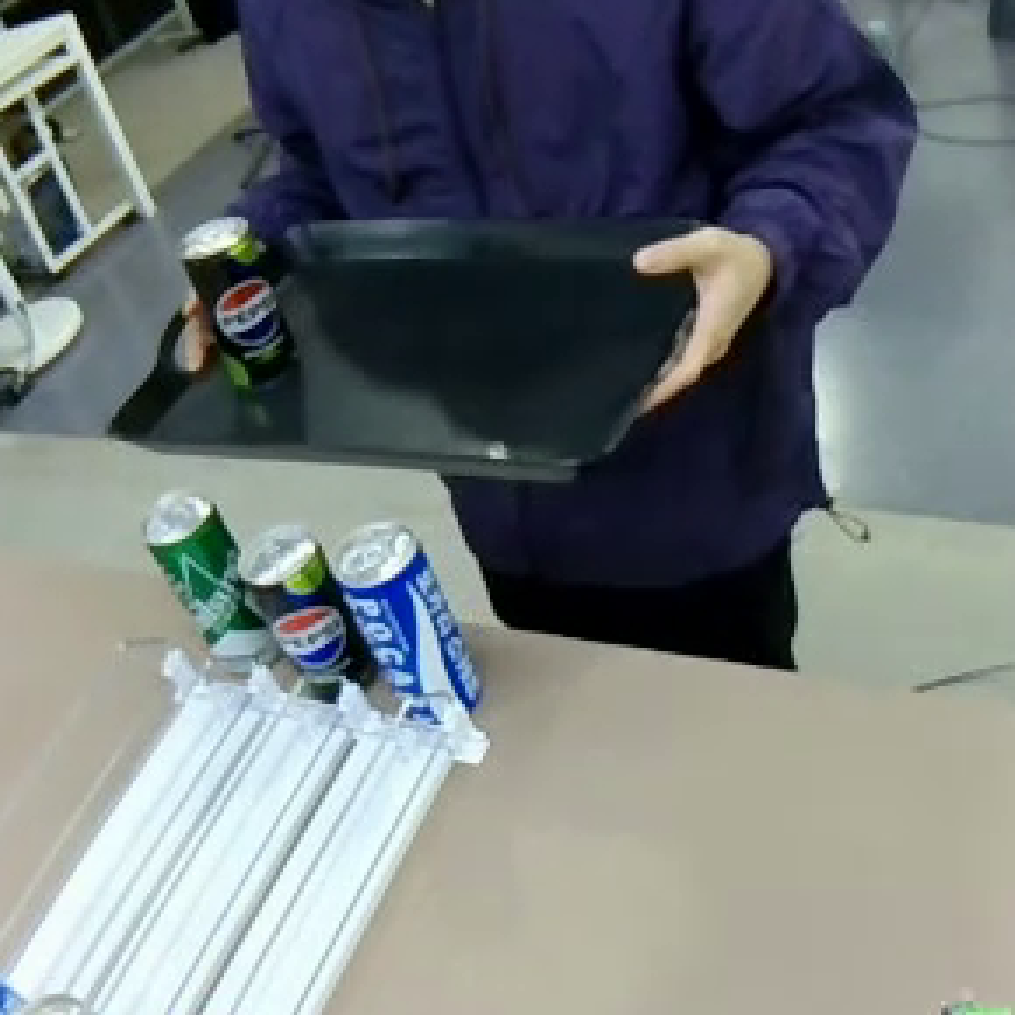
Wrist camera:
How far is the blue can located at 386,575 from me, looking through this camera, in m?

That's 0.694m.

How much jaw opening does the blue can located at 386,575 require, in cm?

It measures about 4.9cm.

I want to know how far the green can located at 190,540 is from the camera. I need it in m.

The depth is 0.765m.

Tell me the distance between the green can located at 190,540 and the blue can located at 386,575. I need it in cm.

Around 16.0cm, point to point.

